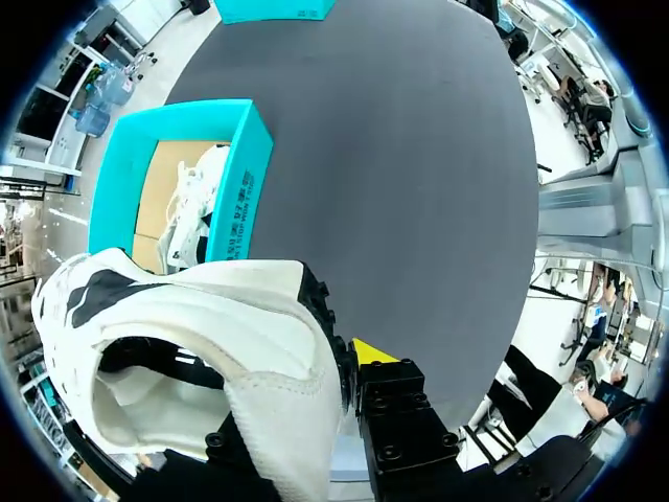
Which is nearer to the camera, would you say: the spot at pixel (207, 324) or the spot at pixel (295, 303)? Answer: the spot at pixel (207, 324)
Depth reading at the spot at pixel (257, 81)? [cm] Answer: around 32.9 cm
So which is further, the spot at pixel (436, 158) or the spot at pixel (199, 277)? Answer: the spot at pixel (436, 158)
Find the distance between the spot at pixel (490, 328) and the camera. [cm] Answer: around 40.3 cm
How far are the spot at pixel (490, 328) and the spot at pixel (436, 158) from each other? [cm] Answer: around 40.1 cm
